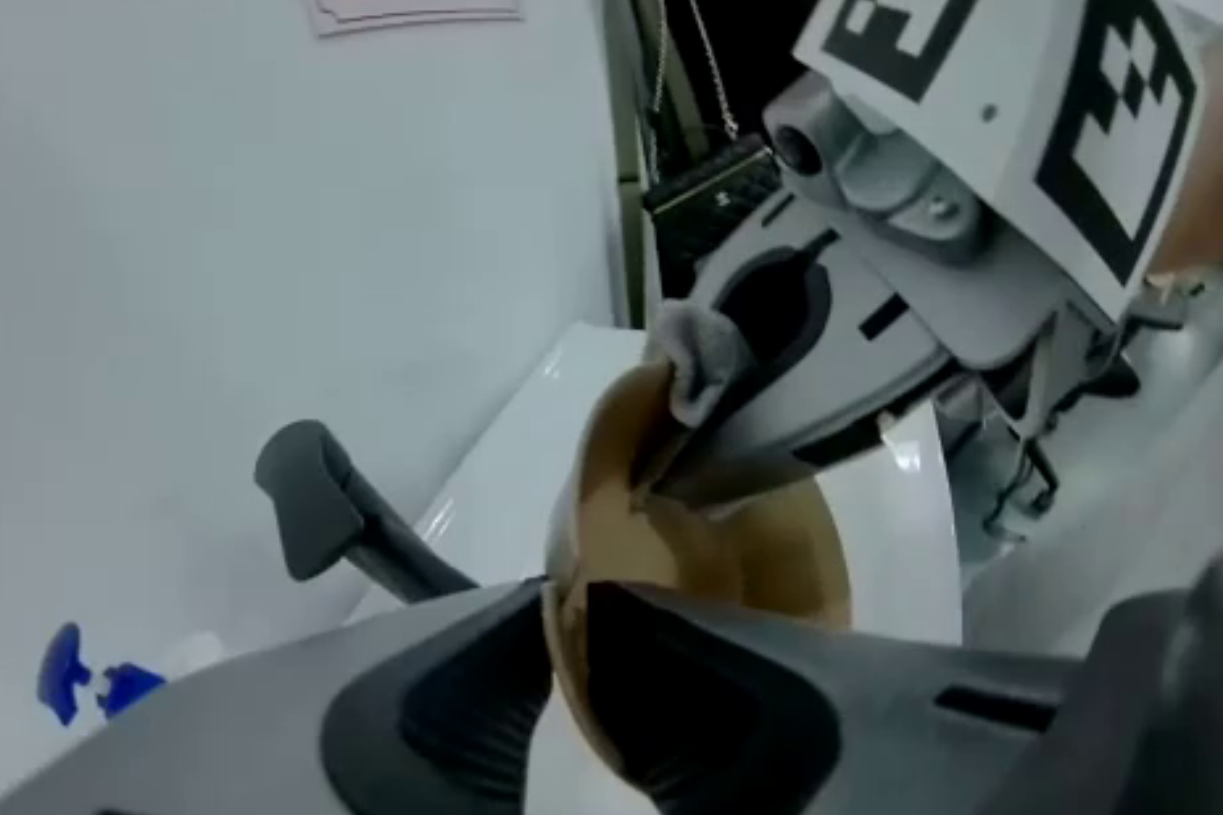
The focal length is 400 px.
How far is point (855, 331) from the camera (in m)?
0.083
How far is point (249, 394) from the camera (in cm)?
22.1
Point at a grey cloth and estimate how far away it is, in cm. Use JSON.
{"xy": [710, 354], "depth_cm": 11.0}
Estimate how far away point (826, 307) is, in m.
0.092
